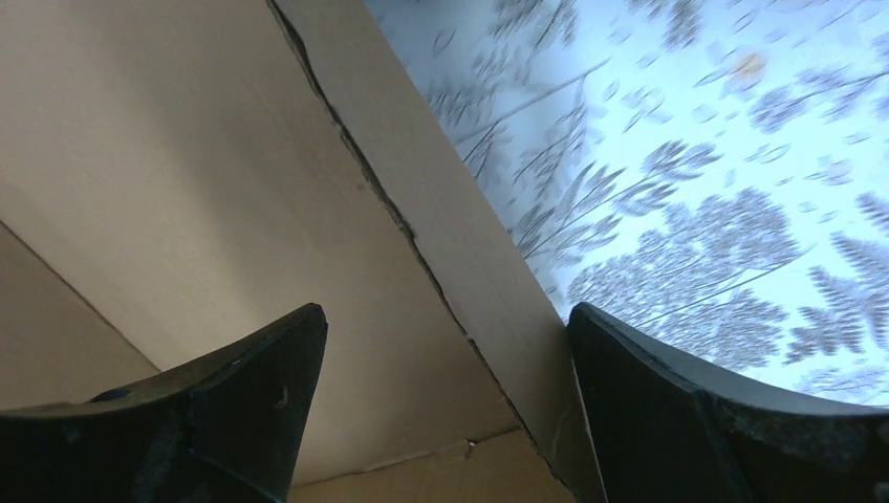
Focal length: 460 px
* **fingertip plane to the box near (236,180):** 5.3 centimeters
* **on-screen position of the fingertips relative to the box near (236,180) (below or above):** below
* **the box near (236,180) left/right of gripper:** left
